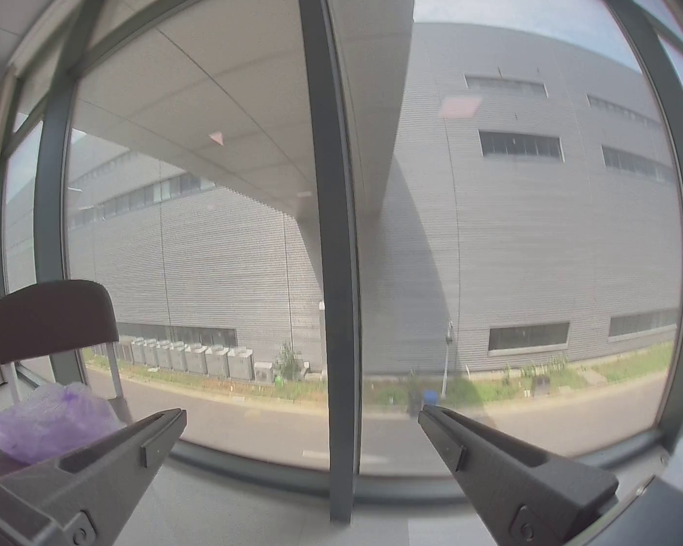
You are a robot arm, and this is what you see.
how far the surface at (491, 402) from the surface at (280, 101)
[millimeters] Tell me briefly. A string stretched from the surface at (491, 402) to the surface at (280, 101) would measure 1089 millimetres.
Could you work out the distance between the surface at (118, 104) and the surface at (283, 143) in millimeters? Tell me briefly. The surface at (118, 104) and the surface at (283, 143) are 833 millimetres apart.
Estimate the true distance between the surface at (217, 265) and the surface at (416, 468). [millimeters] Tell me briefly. Straight-line distance, the surface at (217, 265) to the surface at (416, 468): 927 millimetres.
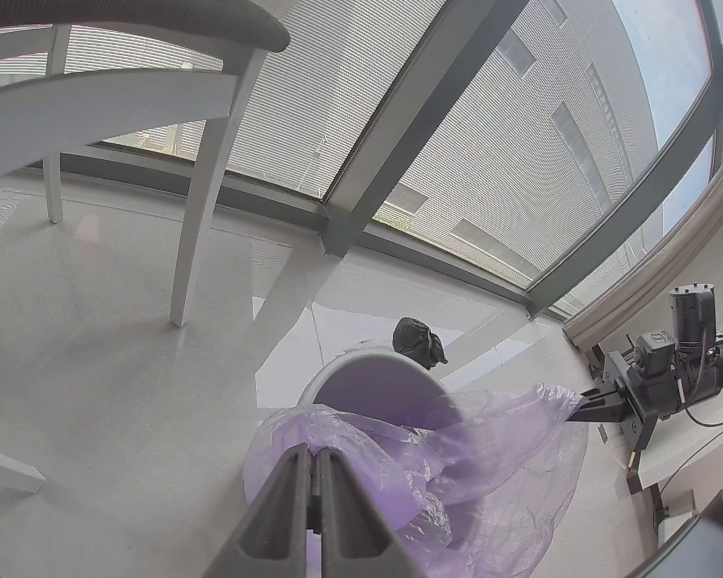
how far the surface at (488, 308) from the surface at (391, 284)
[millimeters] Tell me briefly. A string stretched from the surface at (488, 308) to the surface at (391, 284) would measure 591 millimetres.
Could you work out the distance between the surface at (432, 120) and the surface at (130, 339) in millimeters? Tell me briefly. The surface at (432, 120) and the surface at (130, 339) are 715 millimetres apart.
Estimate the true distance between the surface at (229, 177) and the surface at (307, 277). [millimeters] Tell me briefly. Straight-line distance, the surface at (229, 177) to the surface at (307, 277): 347 millimetres.
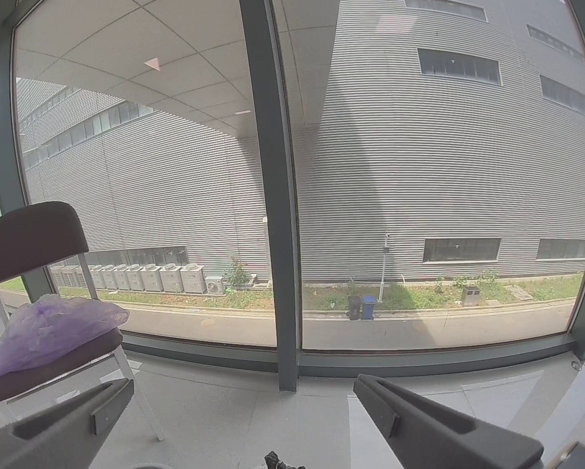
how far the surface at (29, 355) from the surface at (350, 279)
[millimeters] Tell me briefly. A string stretched from the surface at (29, 355) to the surface at (350, 279) would measure 923 millimetres.
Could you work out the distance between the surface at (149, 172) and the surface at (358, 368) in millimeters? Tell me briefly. The surface at (149, 172) and the surface at (358, 368) are 1062 millimetres apart.
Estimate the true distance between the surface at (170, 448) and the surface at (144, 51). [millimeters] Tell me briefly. Straight-line distance, the surface at (170, 448) to the surface at (144, 51): 1367 millimetres.
